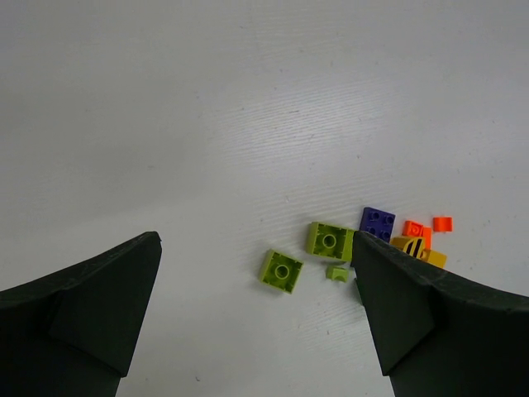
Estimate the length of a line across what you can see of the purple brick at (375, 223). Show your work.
Actual size ≈ 3.5 cm
Edge pixels: (361, 219), (392, 228)
Size in pixels = √((392 - 361)² + (228 - 219)²) = 32 px
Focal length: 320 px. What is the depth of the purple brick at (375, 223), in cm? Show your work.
Depth = focal length · actual size / size in pixels = 320 · 3.5 / 32 = 35.0 cm
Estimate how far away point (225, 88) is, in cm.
31.6
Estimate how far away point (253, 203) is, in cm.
31.6
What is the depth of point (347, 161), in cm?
33.5
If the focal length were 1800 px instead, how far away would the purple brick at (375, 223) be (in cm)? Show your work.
Depth = focal length · actual size / size in pixels = 1800 · 3.5 / 32 = 196.9 cm
